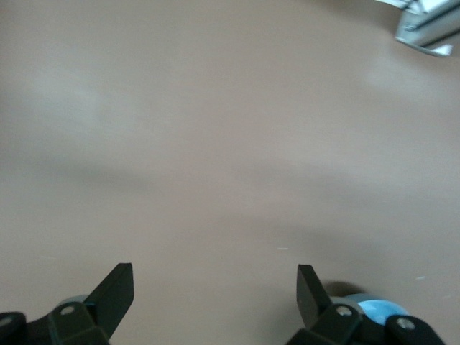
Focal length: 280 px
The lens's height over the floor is 15 inches.
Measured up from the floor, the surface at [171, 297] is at 0 inches.
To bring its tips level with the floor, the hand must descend 9 inches.
